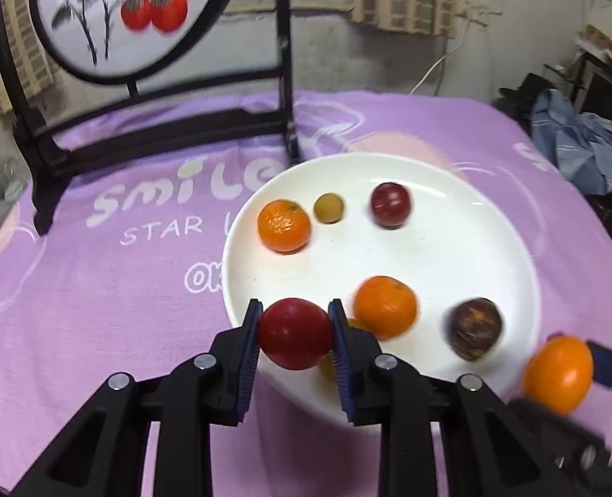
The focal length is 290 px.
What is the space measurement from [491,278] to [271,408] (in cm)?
20.7

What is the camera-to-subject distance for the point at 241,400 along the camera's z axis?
0.070m

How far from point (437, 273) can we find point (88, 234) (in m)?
0.349

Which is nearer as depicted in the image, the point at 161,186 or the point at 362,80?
the point at 161,186

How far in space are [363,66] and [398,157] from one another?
2.508 feet

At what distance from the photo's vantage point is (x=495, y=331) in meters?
0.163

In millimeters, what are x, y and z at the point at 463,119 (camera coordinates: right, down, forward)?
(259, -206, 381)

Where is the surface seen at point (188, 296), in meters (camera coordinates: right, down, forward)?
(-0.092, 0.039, 0.210)

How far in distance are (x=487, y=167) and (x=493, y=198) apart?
0.195 feet

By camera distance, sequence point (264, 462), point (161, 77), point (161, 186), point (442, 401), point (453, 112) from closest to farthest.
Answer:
point (442, 401) < point (264, 462) < point (161, 186) < point (453, 112) < point (161, 77)

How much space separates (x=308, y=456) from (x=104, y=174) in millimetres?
398

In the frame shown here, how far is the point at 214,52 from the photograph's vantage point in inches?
27.56

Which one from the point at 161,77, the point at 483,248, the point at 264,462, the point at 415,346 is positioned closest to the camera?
the point at 264,462

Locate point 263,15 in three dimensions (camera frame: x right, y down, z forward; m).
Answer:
(-0.118, -0.698, 0.637)

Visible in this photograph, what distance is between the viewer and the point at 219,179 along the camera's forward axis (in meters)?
0.292

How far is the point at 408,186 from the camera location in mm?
276

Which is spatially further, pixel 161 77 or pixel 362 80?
pixel 362 80

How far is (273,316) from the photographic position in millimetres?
103

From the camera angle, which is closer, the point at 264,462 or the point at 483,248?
the point at 264,462

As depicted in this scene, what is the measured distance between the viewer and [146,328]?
0.622 ft

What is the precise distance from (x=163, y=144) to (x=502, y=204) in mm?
404

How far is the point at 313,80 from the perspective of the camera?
0.848 metres

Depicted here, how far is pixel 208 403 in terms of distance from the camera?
0.215 feet
